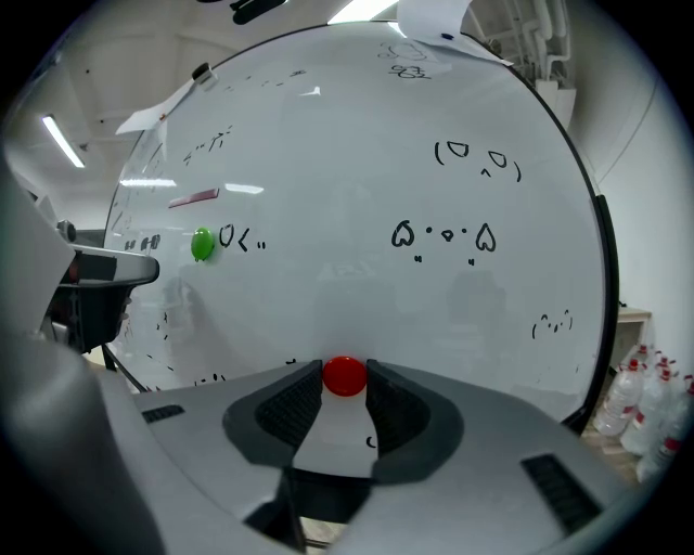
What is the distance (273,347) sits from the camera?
4.35 inches

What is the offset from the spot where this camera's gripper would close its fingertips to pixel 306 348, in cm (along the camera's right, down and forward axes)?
(-2.1, -0.4, 0.1)

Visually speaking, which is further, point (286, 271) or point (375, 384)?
point (286, 271)

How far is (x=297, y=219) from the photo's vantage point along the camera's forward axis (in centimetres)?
11.3

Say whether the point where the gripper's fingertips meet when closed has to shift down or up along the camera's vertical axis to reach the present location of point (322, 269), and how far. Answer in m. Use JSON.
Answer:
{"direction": "up", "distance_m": 0.059}

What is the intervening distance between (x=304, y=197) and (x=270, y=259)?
0.173 feet

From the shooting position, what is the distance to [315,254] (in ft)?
0.36

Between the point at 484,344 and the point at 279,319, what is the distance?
0.489 feet

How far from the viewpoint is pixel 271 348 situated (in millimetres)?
111

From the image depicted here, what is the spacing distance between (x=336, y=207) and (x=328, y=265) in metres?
0.04

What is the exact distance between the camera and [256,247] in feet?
0.38

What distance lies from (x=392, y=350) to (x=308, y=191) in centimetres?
12.8

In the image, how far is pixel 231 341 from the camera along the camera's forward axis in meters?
0.12

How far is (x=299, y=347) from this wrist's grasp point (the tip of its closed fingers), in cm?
2.7

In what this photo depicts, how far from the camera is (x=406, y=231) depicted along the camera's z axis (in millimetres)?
103

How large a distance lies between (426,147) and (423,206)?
0.186ft

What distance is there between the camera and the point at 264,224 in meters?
0.12

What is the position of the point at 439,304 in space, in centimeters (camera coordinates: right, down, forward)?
(6.1, 1.7, 9.8)

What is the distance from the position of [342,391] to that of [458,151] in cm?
21.0

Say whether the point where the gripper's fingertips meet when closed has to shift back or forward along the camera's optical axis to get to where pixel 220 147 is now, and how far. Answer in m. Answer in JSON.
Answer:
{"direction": "forward", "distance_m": 0.025}

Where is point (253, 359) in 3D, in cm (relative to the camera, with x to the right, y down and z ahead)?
(-7.4, 6.4, 11.2)

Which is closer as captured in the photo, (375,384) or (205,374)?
(375,384)

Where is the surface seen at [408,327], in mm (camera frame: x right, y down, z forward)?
(40, 32, 100)

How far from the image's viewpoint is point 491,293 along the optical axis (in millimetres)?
94
